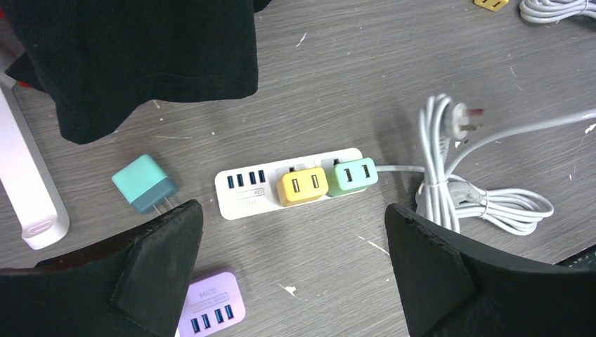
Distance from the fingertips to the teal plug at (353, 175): 13.8 centimetres.
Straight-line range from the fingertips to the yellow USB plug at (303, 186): 11.6 centimetres.
